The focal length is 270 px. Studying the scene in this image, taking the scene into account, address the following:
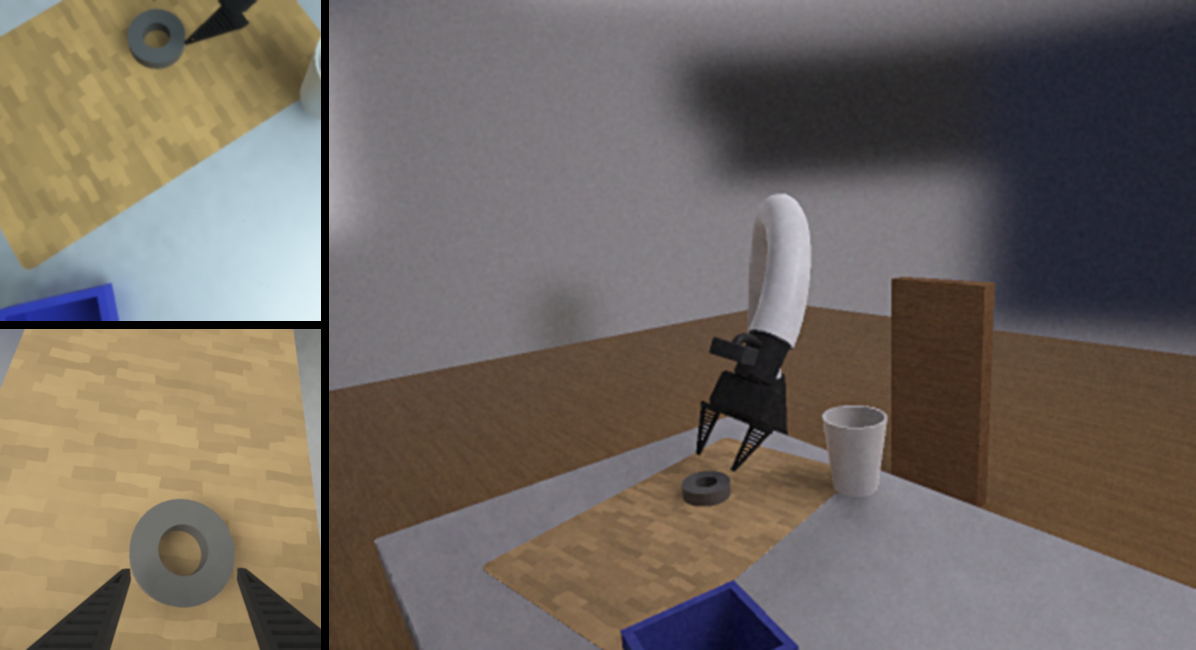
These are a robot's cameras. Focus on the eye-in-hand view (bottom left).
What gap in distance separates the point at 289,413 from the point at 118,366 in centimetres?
16.1

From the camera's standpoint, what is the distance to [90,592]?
171 mm

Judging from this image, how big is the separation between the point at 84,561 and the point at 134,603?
4.2cm

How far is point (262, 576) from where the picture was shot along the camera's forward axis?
0.611 ft

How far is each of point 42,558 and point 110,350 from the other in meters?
0.18

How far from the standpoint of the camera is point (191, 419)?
0.23 meters

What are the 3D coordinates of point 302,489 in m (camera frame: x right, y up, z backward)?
(0.117, 0.000, -0.216)

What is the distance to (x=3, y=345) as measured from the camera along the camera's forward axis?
23.3cm

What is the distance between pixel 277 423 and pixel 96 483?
0.545 ft

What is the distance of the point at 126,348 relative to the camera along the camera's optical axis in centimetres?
24.8

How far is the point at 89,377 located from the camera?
0.759 ft

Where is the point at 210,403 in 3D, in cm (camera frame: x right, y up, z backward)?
(4.5, 7.6, -23.7)

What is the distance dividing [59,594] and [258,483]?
0.16 metres

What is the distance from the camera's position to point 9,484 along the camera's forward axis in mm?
190

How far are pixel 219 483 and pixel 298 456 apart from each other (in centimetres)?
7.8

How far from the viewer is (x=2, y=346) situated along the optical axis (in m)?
0.23

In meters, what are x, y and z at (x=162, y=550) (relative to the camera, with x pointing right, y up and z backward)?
(0.001, -0.042, -0.185)

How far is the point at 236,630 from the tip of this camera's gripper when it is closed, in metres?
0.07

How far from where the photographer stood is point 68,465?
20.0 cm
